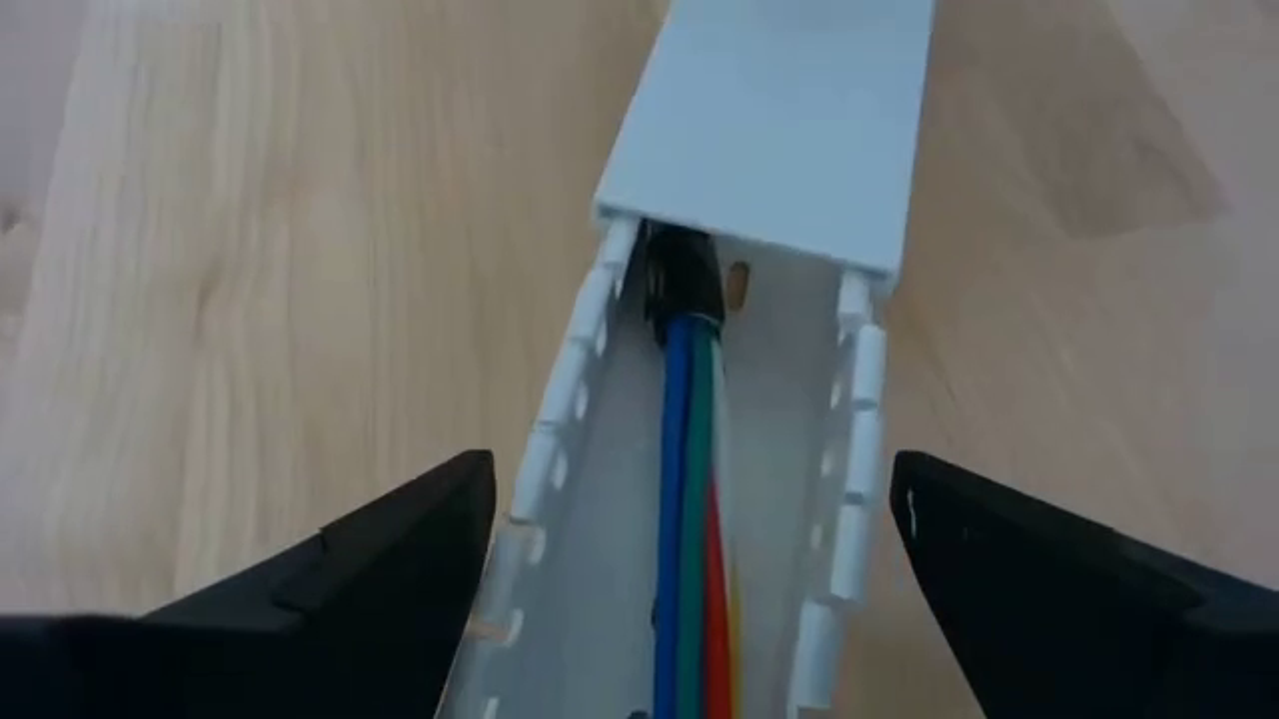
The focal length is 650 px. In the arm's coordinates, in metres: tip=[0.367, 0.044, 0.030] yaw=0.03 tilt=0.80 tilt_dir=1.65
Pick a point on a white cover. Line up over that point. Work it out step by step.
White cover: pixel (786, 120)
Where the gripper would land: (702, 495)
Gap right in the image ≈ 0.018 m
Gap up in the image ≈ 0.065 m
Image right, in the arm's axes = (cos(yaw), sin(yaw)) = (cos(0.03), sin(0.03)) = (1.000, 0.030)
Image up, in the arm's axes = (-sin(yaw), cos(yaw)) = (-0.030, 1.000)
Move = gap right × image right + gap up × image up = 0.018 × (1.000, 0.030) + 0.065 × (-0.030, 1.000) = (0.016, 0.066) m
Goal = tip + move = (0.367, 0.044) + (0.016, 0.066) = (0.383, 0.110) m
Length of the move = √(0.016² + 0.066²) = 0.068 m
Lined up to begin with (within 0.02 m)? 0.068 ≥ 0.02, so no
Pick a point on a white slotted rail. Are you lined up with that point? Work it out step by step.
White slotted rail: pixel (570, 400)
Where the gripper would land: (702, 495)
Gap right in the image ≈ -0.021 m
Gap up in the image ≈ 0.011 m
Image right, in the arm's axes = (cos(yaw), sin(yaw)) = (cos(0.03), sin(0.03)) = (1.000, 0.030)
Image up, in the arm's axes = (-sin(yaw), cos(yaw)) = (-0.030, 1.000)
Move = gap right × image right + gap up × image up = -0.021 × (1.000, 0.030) + 0.011 × (-0.030, 1.000) = (-0.021, 0.010) m
Goal = tip + move = (0.367, 0.044) + (-0.021, 0.010) = (0.346, 0.054) m
Length of the move = √((-0.021)² + 0.010²) = 0.023 m
Lined up (within 0.02 m)? 0.023 ≥ 0.02, so no
